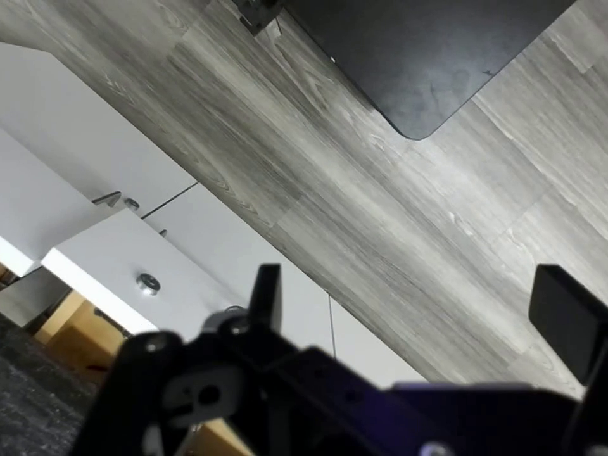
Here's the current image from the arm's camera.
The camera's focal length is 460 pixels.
Can you tell how far the point at x=92, y=291 is from the camera? No need to be exact. Spell it out. Four hundred six millimetres.
From this vantage point, how far off is the point at x=180, y=190? No need to be exact. Spell it out. One thousand twenty-nine millimetres.
Please verify whether the lens is less than 50 millimetres from the point at x=475, y=403. No.
What depth does the camera see the floor at x=384, y=215 at? No need to be exact. Spell it out. One thousand two hundred forty-three millimetres.
Relative to the camera, is the point at x=167, y=181 farther off than the point at x=391, y=111? Yes.
The point at x=452, y=300 is how far from the camera? No need to be exact. Spell it out. One thousand three hundred sixteen millimetres.
Along the viewing direction, how far away is the point at x=502, y=334? No need to be exact. Spell it out. One thousand three hundred forty-nine millimetres.
